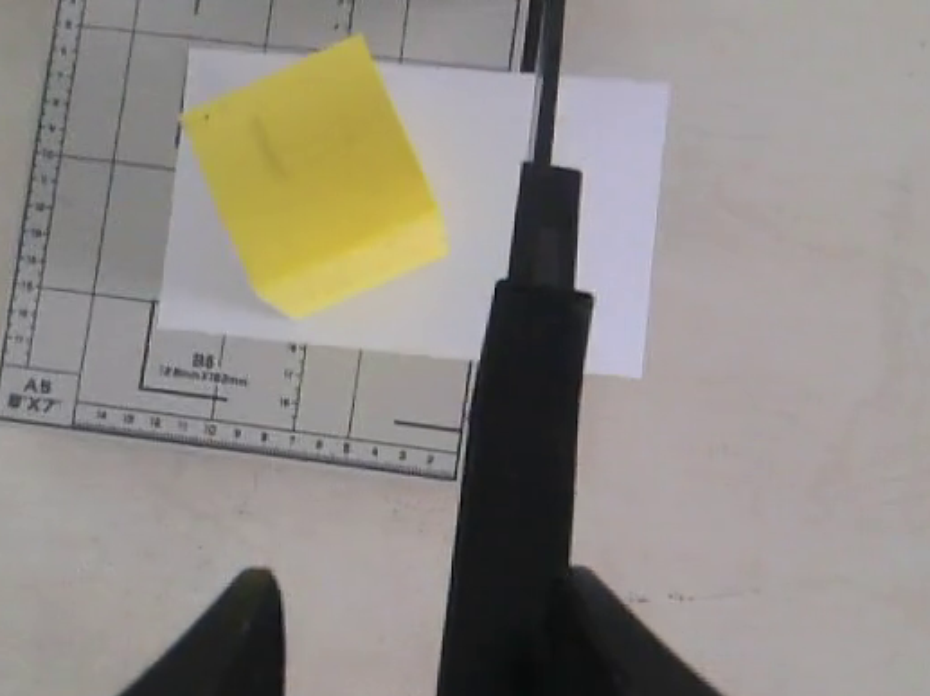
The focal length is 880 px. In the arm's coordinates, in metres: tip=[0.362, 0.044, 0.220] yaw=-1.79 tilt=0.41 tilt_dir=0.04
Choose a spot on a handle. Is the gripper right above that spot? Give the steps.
Handle: pixel (504, 540)
Going straight down, the gripper lands at: (422, 616)
Offset right in the image: about 0.012 m
Offset up in the image: about 0.011 m
Image right, in the arm's axes = (cos(yaw), sin(yaw)) = (cos(-1.79), sin(-1.79)) = (-0.217, -0.976)
Image up, in the arm's axes = (-sin(yaw), cos(yaw)) = (0.976, -0.217)
Move = offset right * image right + offset up * image up = 0.012 * (-0.217, -0.976) + 0.011 * (0.976, -0.217) = (0.008, -0.014) m
Goal = tip + move = (0.362, 0.044) + (0.008, -0.014) = (0.370, 0.030) m
Distance to move = sqrt(0.008^2 + (-0.014)^2) = 0.016 m
Lined up (within 0.02 m)? 0.016 < 0.02, so yes
